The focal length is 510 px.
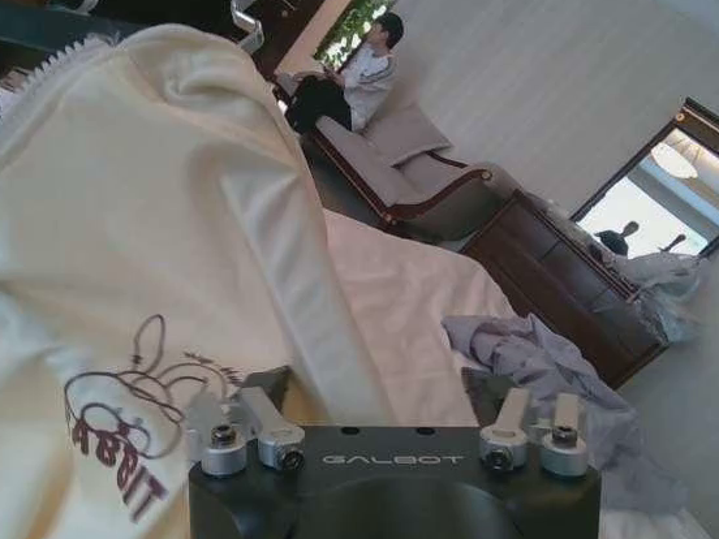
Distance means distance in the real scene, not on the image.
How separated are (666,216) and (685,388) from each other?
0.989 meters

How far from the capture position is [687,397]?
9.476 feet

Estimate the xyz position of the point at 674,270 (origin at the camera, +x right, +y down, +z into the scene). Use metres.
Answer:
(1.604, 0.003, 2.612)

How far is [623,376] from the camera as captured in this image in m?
2.640

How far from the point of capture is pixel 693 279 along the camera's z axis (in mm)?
2570

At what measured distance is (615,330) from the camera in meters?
2.677

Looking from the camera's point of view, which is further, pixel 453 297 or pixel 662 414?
pixel 662 414

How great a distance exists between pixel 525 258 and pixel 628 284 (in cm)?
54.8

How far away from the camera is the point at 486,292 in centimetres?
144.8

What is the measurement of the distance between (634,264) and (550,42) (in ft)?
5.668

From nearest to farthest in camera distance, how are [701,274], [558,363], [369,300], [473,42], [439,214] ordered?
[369,300] < [558,363] < [701,274] < [439,214] < [473,42]

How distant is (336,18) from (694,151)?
3.544 metres

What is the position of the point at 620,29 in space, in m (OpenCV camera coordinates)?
(1.682, -1.551, 3.277)

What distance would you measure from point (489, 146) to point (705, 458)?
232.0cm

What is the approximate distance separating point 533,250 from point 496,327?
2.109m

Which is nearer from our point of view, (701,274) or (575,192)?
(701,274)

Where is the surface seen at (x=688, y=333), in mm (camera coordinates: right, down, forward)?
(1631, 320, 2542)

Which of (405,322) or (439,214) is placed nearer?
(405,322)

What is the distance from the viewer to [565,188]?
3358 mm

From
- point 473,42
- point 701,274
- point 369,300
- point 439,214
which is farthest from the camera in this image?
point 473,42

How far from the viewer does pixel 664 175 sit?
9.886 feet

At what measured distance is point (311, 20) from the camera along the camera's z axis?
4.932m

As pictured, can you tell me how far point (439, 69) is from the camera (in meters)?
3.952
